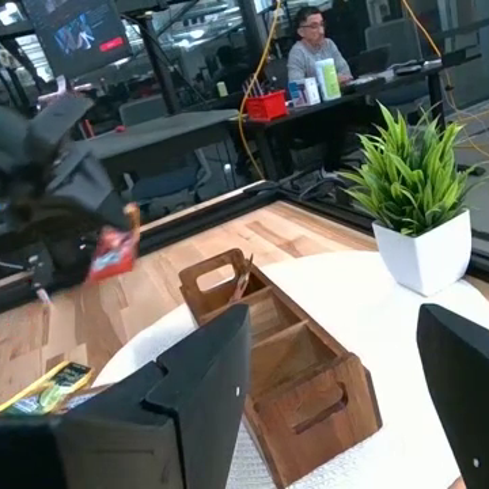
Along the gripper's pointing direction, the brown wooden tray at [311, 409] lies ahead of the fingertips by 4.6 inches.
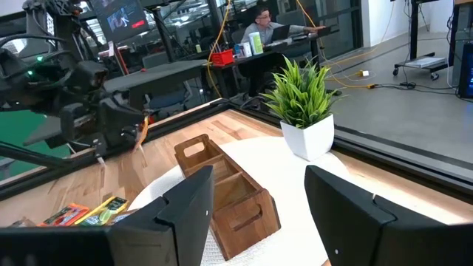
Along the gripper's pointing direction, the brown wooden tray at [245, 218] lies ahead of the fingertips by 4.6 inches.
